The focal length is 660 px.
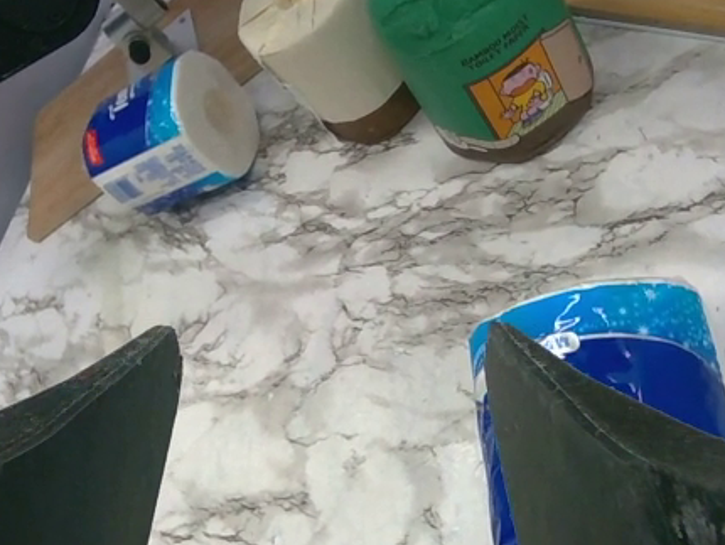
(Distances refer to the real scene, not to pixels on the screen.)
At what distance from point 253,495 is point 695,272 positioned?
302 millimetres

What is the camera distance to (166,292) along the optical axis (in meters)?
0.576

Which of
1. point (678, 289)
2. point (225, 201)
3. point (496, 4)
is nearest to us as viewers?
point (678, 289)

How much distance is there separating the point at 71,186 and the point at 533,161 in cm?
52.4

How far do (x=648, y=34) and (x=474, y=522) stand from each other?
0.320 meters

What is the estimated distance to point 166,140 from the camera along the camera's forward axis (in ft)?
1.681

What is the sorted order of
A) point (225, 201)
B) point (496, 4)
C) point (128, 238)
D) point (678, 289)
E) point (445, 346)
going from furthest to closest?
point (128, 238) → point (225, 201) → point (445, 346) → point (496, 4) → point (678, 289)

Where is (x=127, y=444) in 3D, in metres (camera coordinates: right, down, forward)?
(-0.041, 0.030, 0.115)

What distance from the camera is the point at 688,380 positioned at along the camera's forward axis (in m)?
0.246

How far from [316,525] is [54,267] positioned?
439 mm

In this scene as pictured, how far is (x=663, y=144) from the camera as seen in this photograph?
38.7cm

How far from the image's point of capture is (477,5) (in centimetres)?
33.8

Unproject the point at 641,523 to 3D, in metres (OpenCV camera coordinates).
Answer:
(0.029, 0.026, 0.069)

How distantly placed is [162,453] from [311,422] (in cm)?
31.0

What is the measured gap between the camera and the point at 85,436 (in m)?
0.098

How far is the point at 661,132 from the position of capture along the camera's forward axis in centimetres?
39.1

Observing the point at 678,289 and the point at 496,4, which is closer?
the point at 678,289

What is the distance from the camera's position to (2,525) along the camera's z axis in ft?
0.249

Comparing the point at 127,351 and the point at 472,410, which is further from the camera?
the point at 472,410

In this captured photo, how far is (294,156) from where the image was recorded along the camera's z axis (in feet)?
1.834

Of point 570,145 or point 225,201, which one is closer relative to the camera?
point 570,145

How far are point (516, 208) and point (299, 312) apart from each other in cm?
17.2

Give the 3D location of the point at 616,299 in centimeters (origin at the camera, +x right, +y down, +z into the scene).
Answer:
(10.0, 1.1, 26.1)
